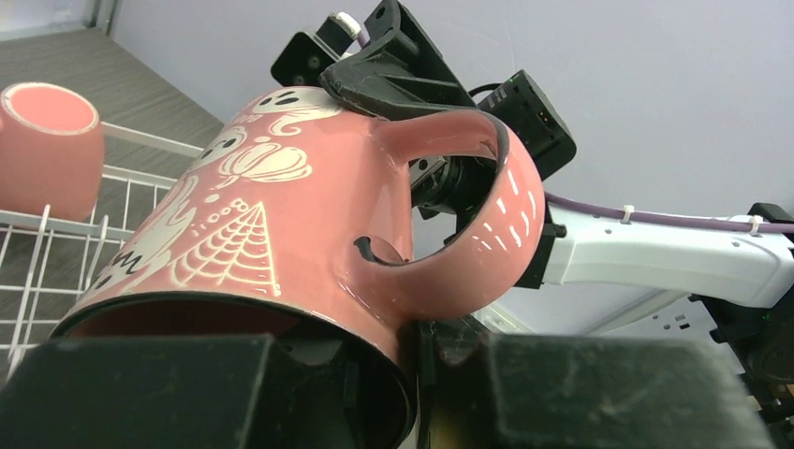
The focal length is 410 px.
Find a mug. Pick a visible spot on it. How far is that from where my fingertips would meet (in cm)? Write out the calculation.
Where the fingertips would meet: at (388, 275), depth ≈ 14.9 cm
Mug: at (51, 126), depth ≈ 29.8 cm
Ahead = object depth - fingertip depth = 29.8 - 14.9 = 14.9 cm
Right of the fingertips ≈ -25.5 cm
Down from the fingertips ≈ -9.2 cm
Distance = sqrt(ahead^2 + right^2 + down^2) = sqrt(14.9^2 + (-25.5)^2 + (-9.2)^2) = 30.9 cm
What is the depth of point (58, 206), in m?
0.333
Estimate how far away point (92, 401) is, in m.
0.031
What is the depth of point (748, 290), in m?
0.313
